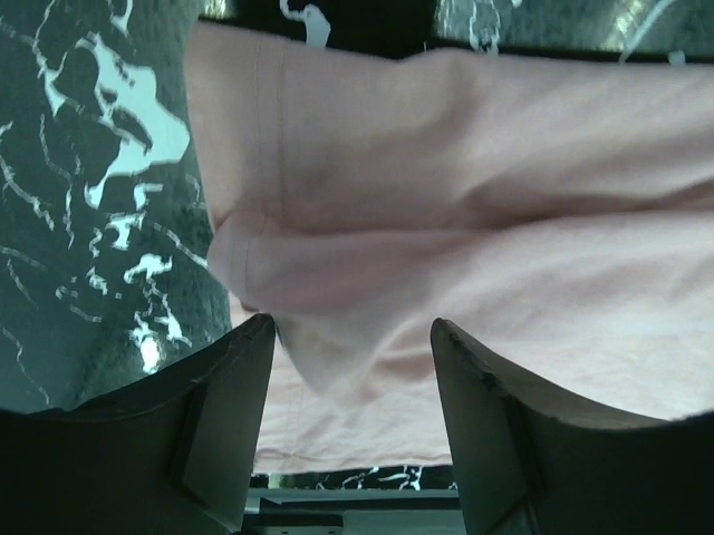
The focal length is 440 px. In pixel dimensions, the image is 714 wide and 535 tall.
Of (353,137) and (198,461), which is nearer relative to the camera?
(198,461)

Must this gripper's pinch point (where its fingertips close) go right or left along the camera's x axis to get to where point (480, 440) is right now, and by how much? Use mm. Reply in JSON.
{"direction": "right", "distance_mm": 29}

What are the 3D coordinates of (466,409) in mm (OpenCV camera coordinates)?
(27, 35, 109)

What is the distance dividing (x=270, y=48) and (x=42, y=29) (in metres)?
0.061

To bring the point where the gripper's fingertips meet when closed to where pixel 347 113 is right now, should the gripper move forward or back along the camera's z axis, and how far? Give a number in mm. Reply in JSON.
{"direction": "back", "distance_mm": 21}

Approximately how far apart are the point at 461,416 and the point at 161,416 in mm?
76

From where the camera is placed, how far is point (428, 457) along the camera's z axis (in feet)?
0.969

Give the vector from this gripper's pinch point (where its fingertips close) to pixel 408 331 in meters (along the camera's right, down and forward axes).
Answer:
(0.021, 0.003, 0.013)

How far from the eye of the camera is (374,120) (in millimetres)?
130

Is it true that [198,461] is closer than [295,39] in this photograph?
Yes

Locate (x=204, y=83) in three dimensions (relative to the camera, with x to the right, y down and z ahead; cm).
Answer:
(-4.4, -5.5, 12.5)

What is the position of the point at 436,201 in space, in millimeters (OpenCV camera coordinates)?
(26, -24, 147)

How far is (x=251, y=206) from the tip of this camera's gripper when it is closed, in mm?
54

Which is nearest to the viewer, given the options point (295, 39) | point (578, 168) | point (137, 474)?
point (137, 474)

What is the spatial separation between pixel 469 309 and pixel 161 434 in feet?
0.407

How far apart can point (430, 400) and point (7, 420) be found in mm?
229

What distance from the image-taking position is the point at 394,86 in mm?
123

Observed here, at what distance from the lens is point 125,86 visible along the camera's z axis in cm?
12.7

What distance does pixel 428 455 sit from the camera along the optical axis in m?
0.293

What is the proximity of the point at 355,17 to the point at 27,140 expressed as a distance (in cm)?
11.0

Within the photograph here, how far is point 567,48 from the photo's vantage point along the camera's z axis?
12.5 centimetres

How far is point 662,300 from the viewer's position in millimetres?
171

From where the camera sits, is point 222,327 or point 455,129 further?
point 222,327

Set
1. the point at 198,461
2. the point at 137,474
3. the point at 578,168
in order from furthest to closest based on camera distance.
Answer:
the point at 578,168
the point at 198,461
the point at 137,474

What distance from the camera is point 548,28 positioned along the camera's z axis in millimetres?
121

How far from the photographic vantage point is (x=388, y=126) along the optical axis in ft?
0.430
